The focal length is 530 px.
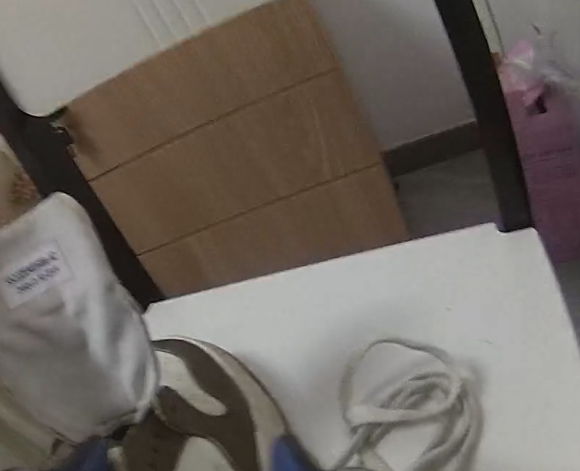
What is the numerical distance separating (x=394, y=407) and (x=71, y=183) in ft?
1.004

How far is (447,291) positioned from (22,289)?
23.9cm

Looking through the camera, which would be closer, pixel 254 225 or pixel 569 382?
pixel 569 382

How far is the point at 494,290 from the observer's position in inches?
12.09

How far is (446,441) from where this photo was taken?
0.240m

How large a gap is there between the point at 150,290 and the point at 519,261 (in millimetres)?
311

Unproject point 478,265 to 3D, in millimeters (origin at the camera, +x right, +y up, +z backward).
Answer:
(120, -15, -330)

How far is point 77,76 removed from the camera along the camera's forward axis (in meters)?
0.354

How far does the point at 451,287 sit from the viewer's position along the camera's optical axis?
32.4 centimetres

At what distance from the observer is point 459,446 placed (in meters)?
0.235

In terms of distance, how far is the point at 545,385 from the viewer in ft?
0.791

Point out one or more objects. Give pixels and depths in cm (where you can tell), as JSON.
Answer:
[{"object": "tongue", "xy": [58, 316], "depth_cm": 21.5}, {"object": "loose white lace", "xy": [412, 410]}, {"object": "seat", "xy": [492, 303], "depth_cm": 30.0}]

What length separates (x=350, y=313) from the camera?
0.342m

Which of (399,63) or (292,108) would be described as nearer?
(292,108)

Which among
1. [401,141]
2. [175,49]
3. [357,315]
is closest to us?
[357,315]

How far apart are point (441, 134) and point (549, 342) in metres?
0.991

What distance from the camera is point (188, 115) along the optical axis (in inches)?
27.34

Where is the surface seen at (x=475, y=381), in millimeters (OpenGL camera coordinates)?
(98, -71, -260)
